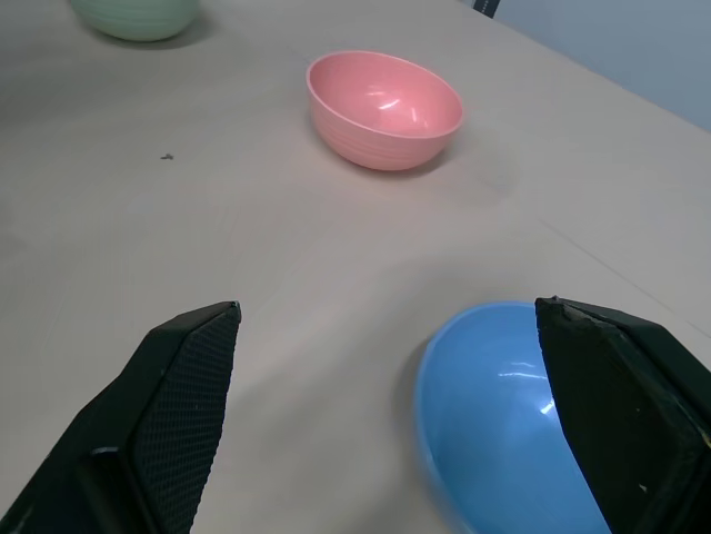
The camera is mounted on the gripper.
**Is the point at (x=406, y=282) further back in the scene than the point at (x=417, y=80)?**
Nope.

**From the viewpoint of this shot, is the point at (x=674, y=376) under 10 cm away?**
Yep.

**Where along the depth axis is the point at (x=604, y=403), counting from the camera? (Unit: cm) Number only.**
7.3

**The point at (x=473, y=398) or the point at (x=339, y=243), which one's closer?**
point at (x=473, y=398)

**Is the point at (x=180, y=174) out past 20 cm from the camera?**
Yep.

